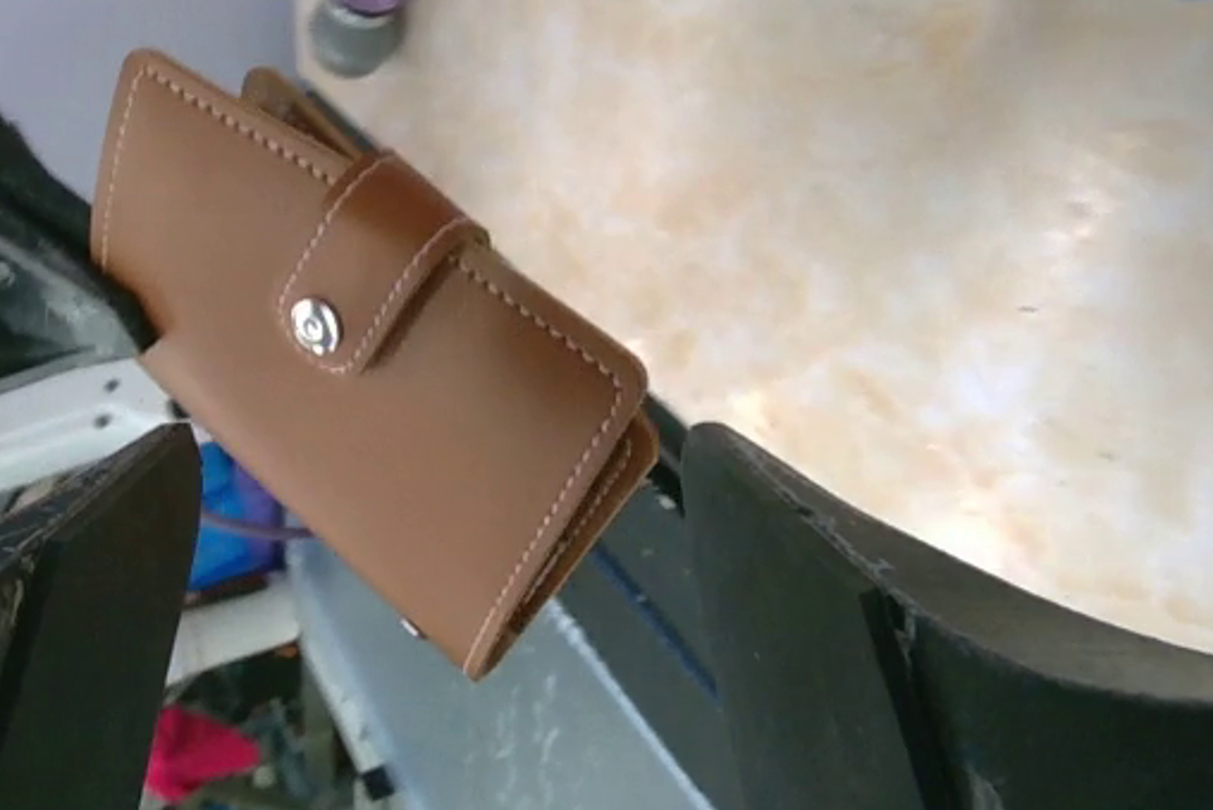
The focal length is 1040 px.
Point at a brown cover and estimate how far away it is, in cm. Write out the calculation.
Position in the image: (450, 438)
Opposite edges: (105, 139), (587, 545)
Span in pixels = √((587 - 105)² + (545 - 139)²) = 630 px
Actual span ≈ 11.0 cm
Distance = focal length × actual span / span in pixels = 1040 × 11.0 / 630 = 18.2 cm
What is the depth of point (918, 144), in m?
0.29
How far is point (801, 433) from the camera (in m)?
0.36
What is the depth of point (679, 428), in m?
0.42
